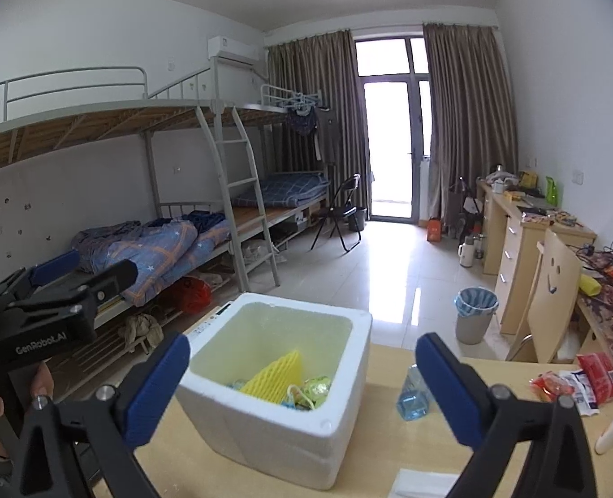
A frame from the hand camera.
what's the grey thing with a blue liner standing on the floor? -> a trash bin
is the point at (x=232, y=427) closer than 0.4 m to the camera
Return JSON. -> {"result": true}
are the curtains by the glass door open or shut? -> open
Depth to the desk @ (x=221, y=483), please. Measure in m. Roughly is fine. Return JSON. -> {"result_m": 0.2}
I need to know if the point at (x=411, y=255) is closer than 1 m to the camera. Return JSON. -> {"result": false}
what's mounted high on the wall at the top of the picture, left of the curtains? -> an air conditioner
